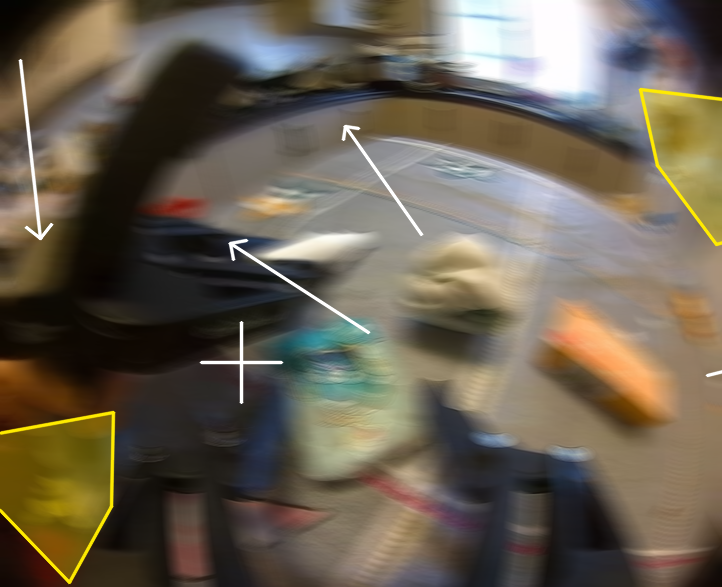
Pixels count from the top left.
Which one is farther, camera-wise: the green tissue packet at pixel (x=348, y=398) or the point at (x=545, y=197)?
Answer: the point at (x=545, y=197)
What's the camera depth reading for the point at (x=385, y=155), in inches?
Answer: 16.1 in
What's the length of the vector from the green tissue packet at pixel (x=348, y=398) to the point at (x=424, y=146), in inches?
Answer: 19.4 in
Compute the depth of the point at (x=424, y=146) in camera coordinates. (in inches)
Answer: 17.4 in
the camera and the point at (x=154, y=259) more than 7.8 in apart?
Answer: no
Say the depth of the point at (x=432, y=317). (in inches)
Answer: 5.9 in
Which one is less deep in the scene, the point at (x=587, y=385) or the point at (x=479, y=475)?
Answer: the point at (x=479, y=475)
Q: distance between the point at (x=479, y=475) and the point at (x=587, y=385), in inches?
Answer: 4.7 in
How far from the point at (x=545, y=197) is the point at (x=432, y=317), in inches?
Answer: 12.8 in
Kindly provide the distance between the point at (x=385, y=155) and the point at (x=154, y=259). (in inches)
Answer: 16.6 in
